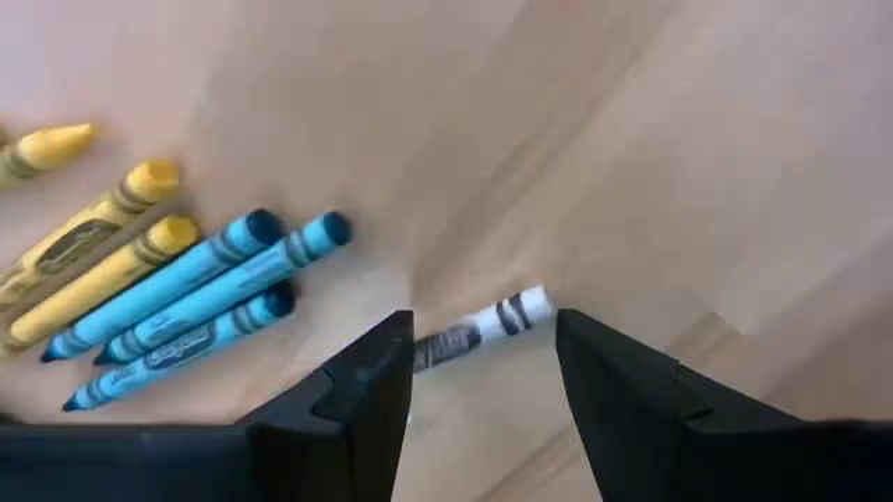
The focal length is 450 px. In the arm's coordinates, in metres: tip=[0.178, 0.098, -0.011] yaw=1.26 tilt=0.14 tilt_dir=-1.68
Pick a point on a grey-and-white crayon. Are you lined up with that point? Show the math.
Grey-and-white crayon: at (509, 314)
Spot straight below the gripper: (491, 333)
Offset right in the picture ≈ 0.004 m
Offset up in the picture ≈ 0.006 m
Picture right, in the arm's axes = (cos(yaw), sin(yaw)) = (cos(1.26), sin(1.26)) = (0.306, 0.952)
Picture up, in the arm's axes = (-sin(yaw), cos(yaw)) = (-0.952, 0.306)
Move = offset right * picture right + offset up * picture up = 0.004 * (0.306, 0.952) + 0.006 * (-0.952, 0.306) = (-0.004, 0.006) m
New position = tip + move = (0.178, 0.098) + (-0.004, 0.006) = (0.174, 0.104) m
Distance to move = sqrt((-0.004)^2 + 0.006^2) = 0.007 m
Lined up (within 0.02 m)? 0.007 < 0.02, so yes
